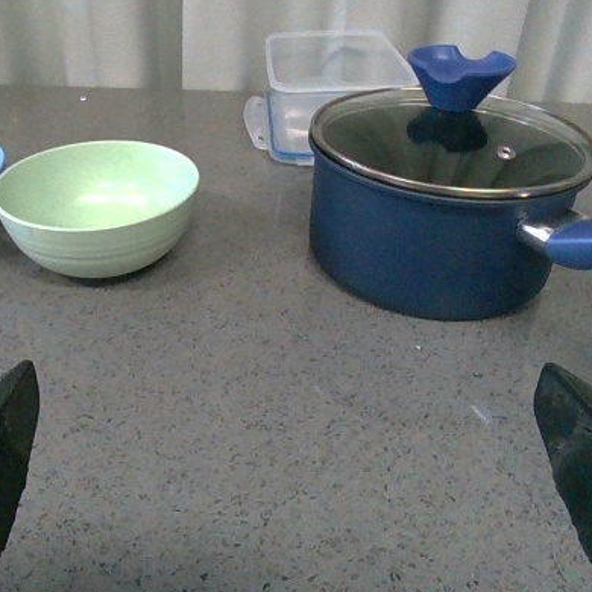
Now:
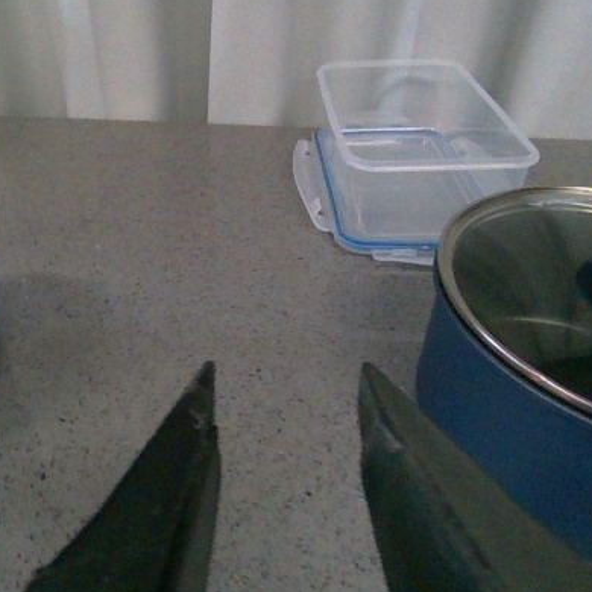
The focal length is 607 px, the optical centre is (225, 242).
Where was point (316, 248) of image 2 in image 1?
[255, 161]
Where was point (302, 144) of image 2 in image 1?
[255, 99]
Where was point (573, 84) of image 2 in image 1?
[479, 51]
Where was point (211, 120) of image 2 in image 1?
[184, 87]
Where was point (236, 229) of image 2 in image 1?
[194, 152]
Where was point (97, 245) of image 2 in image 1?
hidden
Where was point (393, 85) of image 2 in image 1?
[333, 54]
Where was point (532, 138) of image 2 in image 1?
hidden
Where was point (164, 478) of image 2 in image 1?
on the gripper
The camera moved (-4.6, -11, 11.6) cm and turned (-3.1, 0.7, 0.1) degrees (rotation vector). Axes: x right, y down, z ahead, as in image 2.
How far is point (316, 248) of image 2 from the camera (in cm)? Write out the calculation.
In image 1: (255, 161)
Lens distortion: small
Without the rotation = (255, 161) rotated by (3.1, -0.7, -0.1) degrees = (248, 127)
Shift in y = 127 - 248 = -121 px
Pixels from centre = 127 - 242 = -115 px
Depth = (focal length × move down - pixels from centre × move ahead) / shift = (607 × (-11) - (-115) × 11.6) / (-121) = (-6677 - (-1334)) / (-121) = -5343 / (-121) = 44.2 cm
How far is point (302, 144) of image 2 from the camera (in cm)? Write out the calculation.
In image 1: (255, 99)
Lens distortion: small
Without the rotation = (255, 99) rotated by (3.1, -0.7, -0.1) degrees = (248, 64)
Shift in y = 64 - 144 = -80 px
Pixels from centre = 64 - 242 = -178 px
Depth = (focal length × move down - pixels from centre × move ahead) / shift = (607 × (-11) - (-178) × 11.6) / (-80) = (-6677 - (-2064.8)) / (-80) = -4612.2 / (-80) = 57.7 cm
